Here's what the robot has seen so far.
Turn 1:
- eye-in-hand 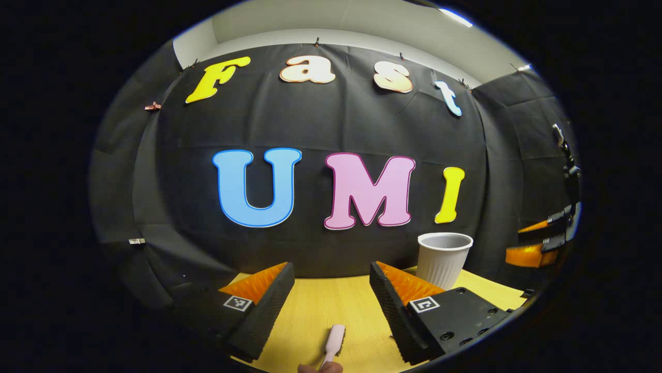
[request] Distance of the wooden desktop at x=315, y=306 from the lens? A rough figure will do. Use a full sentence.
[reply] From the lens, the wooden desktop at x=315, y=306 is about 42 cm away.
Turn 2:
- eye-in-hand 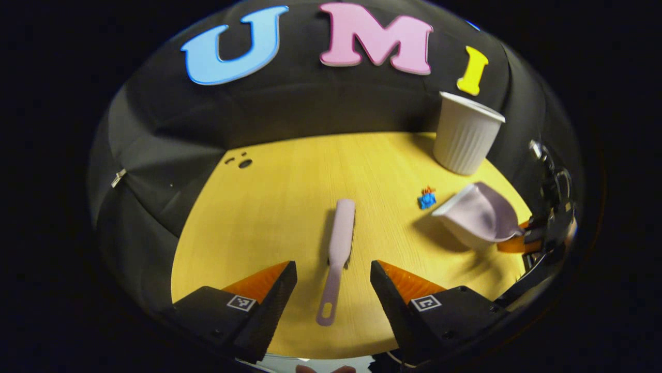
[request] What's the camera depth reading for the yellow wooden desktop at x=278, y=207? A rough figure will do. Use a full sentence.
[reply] The range from the camera to the yellow wooden desktop at x=278, y=207 is 32 cm.
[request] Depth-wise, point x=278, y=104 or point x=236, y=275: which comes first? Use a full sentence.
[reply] Of point x=278, y=104 and point x=236, y=275, the lower depth value goes to point x=236, y=275.
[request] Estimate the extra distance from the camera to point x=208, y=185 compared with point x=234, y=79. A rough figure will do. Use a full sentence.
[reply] The additional distance from the camera to point x=208, y=185, beyond point x=234, y=79, is 14 cm.
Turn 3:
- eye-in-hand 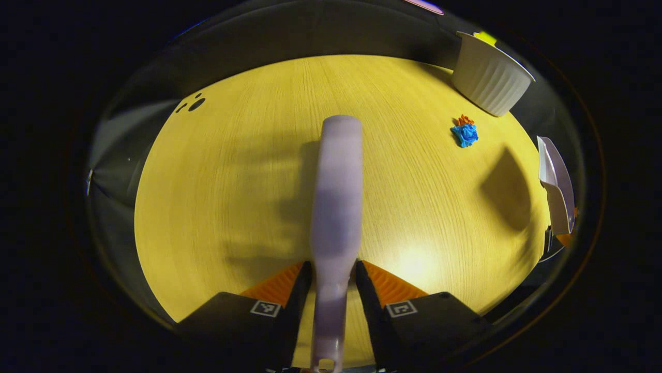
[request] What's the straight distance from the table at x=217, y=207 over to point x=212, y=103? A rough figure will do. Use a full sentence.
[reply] Taking depth into account, the table at x=217, y=207 and point x=212, y=103 are 24 cm apart.
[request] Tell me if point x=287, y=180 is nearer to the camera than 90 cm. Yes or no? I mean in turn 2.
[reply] Yes.
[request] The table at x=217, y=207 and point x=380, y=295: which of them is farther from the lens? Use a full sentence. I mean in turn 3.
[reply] For the table at x=217, y=207 versus point x=380, y=295, the deeper object is the table at x=217, y=207.
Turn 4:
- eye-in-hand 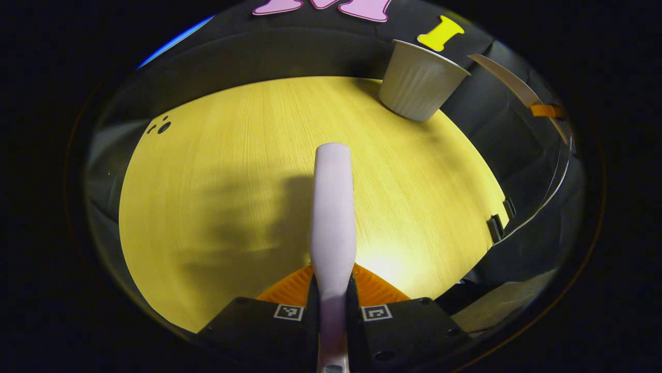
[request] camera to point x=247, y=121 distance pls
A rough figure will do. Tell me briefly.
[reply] The distance between the lens and point x=247, y=121 is 21 cm.
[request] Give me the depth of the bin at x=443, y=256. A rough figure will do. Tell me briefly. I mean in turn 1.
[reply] The scene depth at the bin at x=443, y=256 is 36 cm.
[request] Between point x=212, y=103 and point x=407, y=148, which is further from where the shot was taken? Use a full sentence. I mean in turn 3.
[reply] Between point x=407, y=148 and point x=212, y=103, the more distant from the lens is point x=212, y=103.
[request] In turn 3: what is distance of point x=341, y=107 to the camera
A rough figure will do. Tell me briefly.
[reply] The distance between the lens and point x=341, y=107 is 20 cm.
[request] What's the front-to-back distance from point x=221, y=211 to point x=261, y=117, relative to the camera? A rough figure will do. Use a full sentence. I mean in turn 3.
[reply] Along the optical axis, point x=261, y=117 is offset behind point x=221, y=211 by 4 cm.
